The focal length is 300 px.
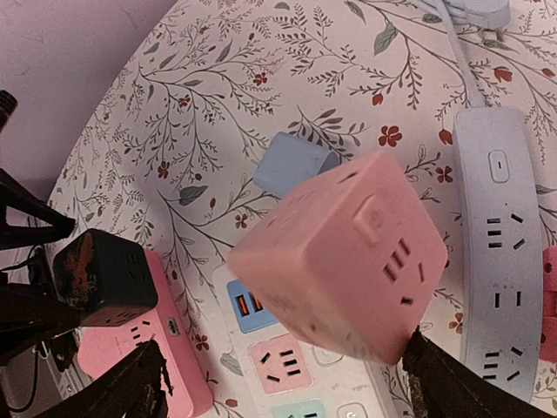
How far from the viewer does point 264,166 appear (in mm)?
193

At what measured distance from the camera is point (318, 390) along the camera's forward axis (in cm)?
14.3

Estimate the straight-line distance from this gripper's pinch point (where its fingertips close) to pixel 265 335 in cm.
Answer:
7.5

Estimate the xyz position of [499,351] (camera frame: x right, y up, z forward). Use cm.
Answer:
(11.2, -7.4, 11.1)

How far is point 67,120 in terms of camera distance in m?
0.407

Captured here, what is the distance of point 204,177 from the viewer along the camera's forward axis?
0.820 ft

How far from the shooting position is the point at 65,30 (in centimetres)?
31.8

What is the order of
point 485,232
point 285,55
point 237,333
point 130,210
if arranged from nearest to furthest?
point 485,232
point 237,333
point 285,55
point 130,210

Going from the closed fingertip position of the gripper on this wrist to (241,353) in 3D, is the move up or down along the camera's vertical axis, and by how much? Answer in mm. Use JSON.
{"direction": "down", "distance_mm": 38}

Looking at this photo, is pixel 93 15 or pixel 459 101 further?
pixel 93 15

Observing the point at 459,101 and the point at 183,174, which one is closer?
the point at 459,101

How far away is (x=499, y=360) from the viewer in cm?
10.9

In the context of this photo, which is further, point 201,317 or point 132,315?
point 201,317

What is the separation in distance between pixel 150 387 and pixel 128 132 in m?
0.313

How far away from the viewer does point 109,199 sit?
30.9cm

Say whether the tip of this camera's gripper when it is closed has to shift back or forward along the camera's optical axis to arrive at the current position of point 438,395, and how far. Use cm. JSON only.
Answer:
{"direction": "back", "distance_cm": 2.2}

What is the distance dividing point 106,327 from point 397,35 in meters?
0.338

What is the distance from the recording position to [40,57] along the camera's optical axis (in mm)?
312

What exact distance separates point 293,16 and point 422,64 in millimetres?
139

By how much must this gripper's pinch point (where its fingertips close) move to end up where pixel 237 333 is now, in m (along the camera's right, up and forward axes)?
(-0.028, -0.026, 0.079)

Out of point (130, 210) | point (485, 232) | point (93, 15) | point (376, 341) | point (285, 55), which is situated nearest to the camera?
point (376, 341)

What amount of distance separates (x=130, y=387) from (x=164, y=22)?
0.457 m

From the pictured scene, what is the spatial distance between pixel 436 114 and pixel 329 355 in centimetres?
16.8

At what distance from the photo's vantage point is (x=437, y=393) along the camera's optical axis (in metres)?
0.072

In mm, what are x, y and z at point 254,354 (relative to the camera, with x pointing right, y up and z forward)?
(-15, -89, 164)

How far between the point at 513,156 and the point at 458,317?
0.323 feet

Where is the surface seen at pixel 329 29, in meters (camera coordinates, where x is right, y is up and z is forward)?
(0.044, 0.159, 0.231)
